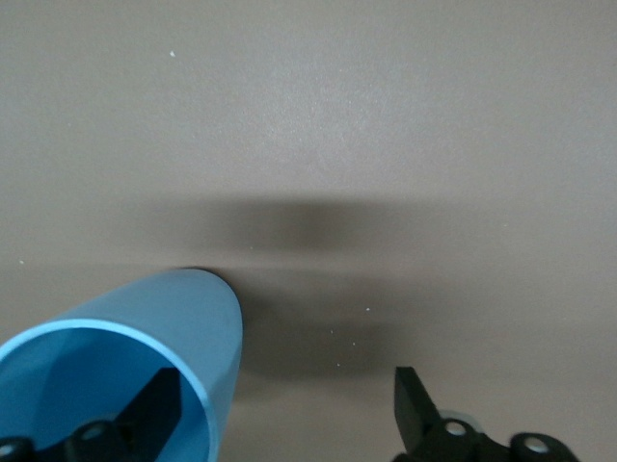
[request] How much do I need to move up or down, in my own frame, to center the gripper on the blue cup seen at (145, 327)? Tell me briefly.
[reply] Around 3.3 centimetres up, I think.
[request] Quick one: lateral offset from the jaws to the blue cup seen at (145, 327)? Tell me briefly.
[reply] 4.7 centimetres left or so.
